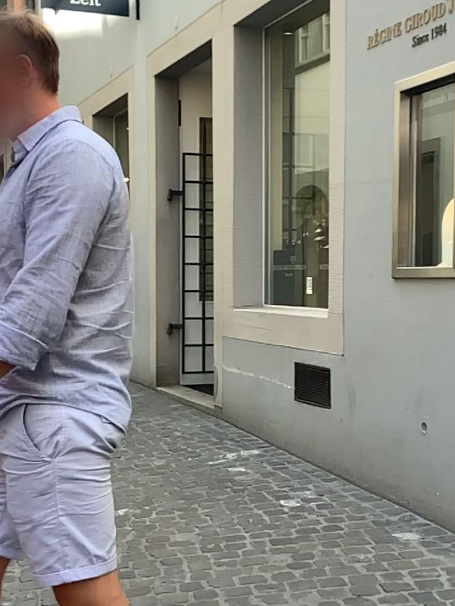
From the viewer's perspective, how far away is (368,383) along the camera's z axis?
191 inches

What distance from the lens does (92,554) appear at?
2.15 metres

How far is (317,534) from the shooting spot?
422 centimetres

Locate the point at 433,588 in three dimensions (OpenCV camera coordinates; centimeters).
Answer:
(69, 96, 352)

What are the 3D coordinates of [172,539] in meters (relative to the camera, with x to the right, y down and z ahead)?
(-0.22, 0.95, 4.25)

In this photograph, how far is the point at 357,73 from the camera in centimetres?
489

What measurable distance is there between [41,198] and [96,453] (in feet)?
1.71

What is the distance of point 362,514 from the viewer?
4.47m

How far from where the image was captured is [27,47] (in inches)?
86.0

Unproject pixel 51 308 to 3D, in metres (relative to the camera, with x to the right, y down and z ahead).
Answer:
(-0.34, 0.01, 2.05)

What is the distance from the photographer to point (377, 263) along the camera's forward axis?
4.74 meters

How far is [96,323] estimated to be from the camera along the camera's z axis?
7.13 feet

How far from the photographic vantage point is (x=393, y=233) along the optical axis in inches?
185
